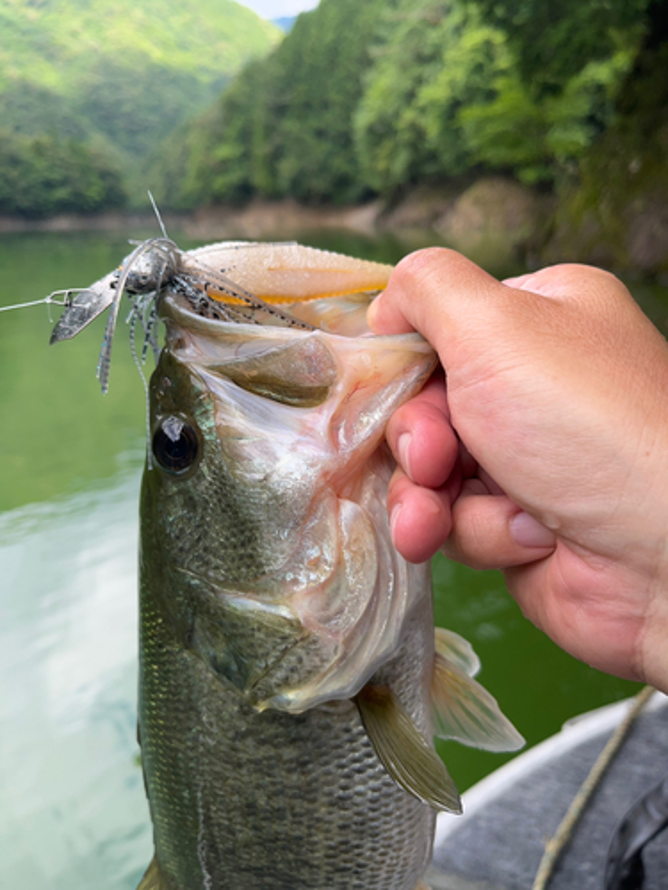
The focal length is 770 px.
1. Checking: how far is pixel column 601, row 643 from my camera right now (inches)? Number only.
11.2
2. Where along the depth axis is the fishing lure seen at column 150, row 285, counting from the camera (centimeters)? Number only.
26.3
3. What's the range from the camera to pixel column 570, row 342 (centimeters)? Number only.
25.2
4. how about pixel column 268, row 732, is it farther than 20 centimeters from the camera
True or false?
true
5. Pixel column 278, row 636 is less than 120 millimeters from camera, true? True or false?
false
